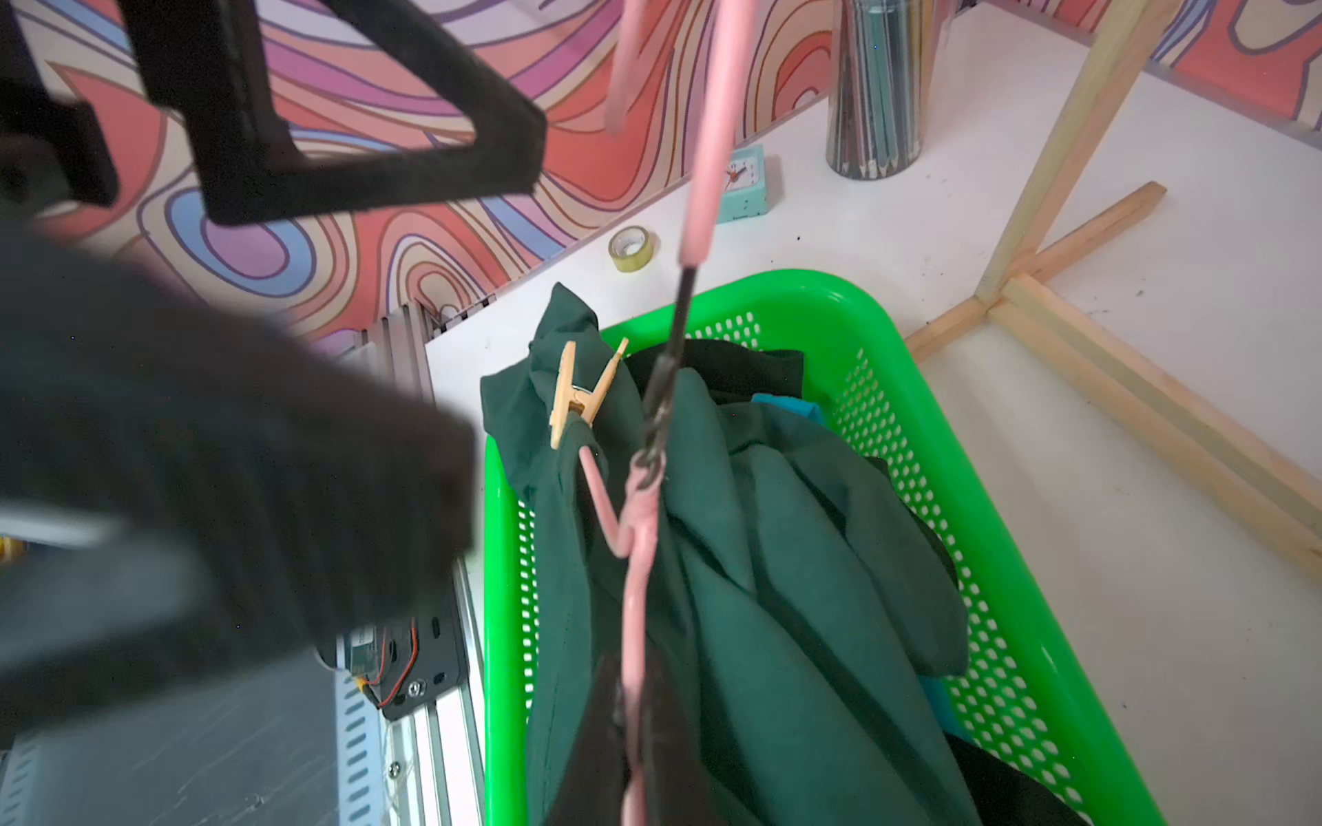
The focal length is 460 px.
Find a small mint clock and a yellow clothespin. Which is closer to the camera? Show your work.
Small mint clock: at (746, 173), depth ≈ 45.4 cm
Yellow clothespin: at (571, 397), depth ≈ 21.6 cm
Compare the depths: 21.6 < 45.4
Answer: yellow clothespin
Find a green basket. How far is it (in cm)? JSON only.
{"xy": [1030, 712], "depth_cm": 19.2}
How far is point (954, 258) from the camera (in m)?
0.379
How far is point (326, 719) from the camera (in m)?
0.369
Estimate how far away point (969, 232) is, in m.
0.385
